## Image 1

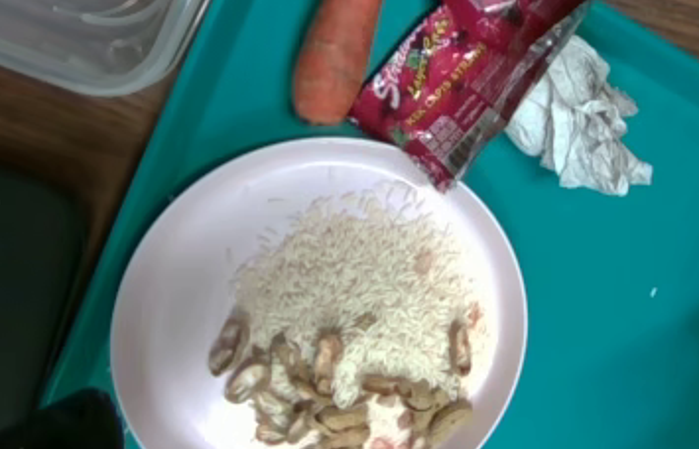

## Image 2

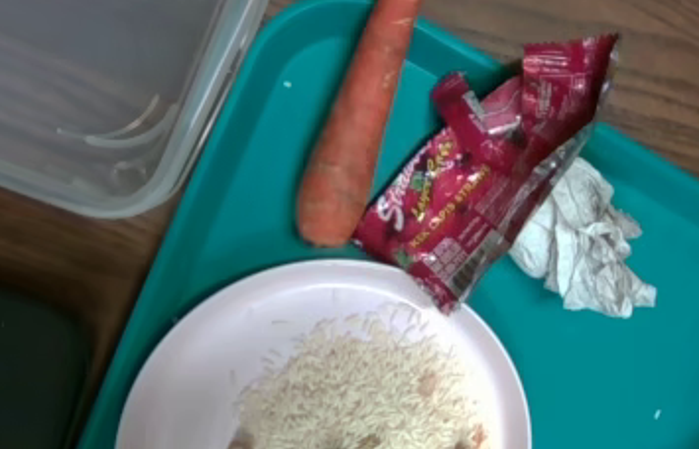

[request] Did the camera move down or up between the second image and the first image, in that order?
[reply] down
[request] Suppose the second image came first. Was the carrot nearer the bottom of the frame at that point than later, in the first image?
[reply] yes
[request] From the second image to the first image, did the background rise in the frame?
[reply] yes
